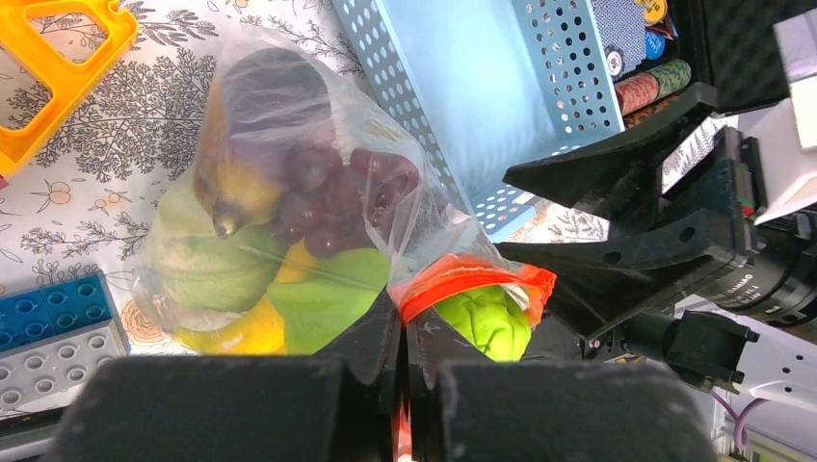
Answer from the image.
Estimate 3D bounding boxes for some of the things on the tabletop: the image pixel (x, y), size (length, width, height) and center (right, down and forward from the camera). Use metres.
blue building block: [79, 303], [0.033, 0.031, 0.024], [-0.224, 0.048, 0.281] m

